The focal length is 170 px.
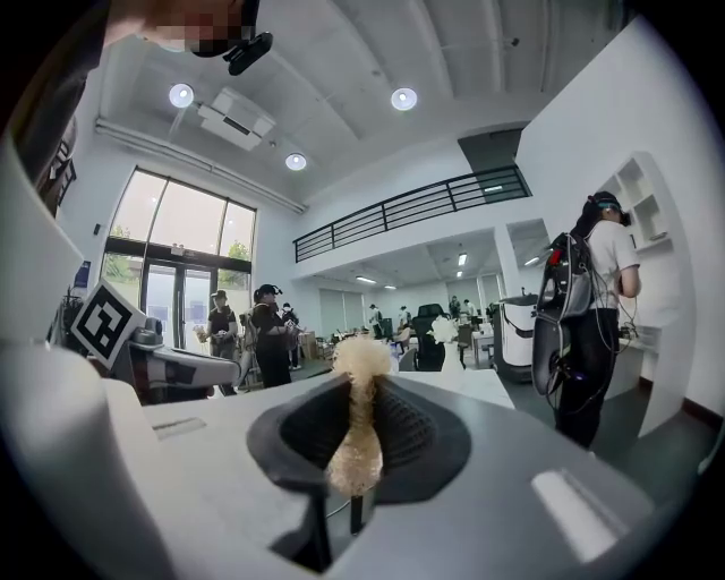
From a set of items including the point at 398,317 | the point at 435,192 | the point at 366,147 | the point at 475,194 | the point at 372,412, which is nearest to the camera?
the point at 372,412

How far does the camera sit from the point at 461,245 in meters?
3.719

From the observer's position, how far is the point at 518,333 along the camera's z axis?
1.605m

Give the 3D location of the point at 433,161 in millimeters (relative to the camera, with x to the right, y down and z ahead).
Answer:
(1651, -3053, 3346)

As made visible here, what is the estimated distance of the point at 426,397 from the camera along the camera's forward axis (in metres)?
0.069

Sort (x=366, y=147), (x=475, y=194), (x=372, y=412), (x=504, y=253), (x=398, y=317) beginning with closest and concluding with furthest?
1. (x=372, y=412)
2. (x=504, y=253)
3. (x=475, y=194)
4. (x=366, y=147)
5. (x=398, y=317)

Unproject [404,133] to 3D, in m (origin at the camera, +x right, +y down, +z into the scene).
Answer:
(1.082, -4.135, 3.512)

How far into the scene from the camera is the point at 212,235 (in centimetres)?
327.3

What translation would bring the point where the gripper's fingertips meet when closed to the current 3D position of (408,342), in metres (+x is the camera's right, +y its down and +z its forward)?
(0.725, 0.813, 2.543)

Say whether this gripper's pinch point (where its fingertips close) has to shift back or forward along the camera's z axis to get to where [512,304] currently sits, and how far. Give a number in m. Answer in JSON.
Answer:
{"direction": "forward", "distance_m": 1.630}

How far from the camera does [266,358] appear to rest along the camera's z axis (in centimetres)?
183.5

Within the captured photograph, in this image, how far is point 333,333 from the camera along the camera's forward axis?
6042 millimetres

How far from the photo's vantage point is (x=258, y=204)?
4.256 metres

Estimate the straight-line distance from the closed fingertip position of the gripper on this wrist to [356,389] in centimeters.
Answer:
1.4

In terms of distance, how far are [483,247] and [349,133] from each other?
15.002 feet

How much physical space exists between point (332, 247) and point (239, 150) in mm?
3899

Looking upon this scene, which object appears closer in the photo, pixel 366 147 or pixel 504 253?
pixel 504 253

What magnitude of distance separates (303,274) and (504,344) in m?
4.907

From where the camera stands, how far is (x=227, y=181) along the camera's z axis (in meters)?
3.375

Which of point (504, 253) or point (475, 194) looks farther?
point (475, 194)

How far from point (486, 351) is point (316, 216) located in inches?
227.07

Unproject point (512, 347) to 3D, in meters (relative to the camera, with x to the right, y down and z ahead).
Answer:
(1.838, 0.718, 1.658)

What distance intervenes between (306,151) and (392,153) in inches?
93.70

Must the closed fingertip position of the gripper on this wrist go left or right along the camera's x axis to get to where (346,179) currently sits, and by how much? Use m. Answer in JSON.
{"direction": "left", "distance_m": 0.521}

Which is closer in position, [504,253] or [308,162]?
[504,253]

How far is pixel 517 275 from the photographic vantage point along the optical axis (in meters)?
2.389

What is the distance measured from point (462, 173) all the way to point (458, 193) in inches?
21.58
